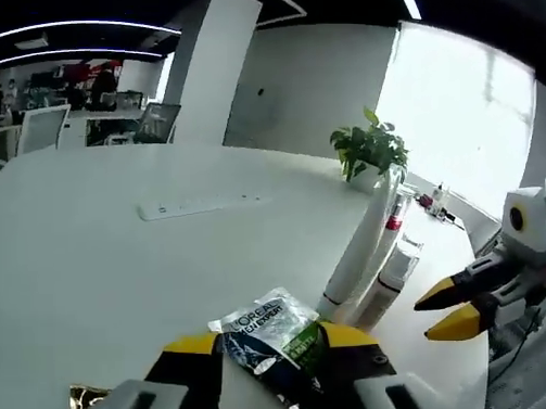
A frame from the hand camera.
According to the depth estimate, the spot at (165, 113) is 5.8 ft from the camera.
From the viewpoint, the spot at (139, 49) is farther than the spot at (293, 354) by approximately 12.0 ft.
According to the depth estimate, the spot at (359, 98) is 7.6 ft from the camera.
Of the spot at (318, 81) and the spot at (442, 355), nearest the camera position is the spot at (442, 355).
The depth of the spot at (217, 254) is 1.0 ft.
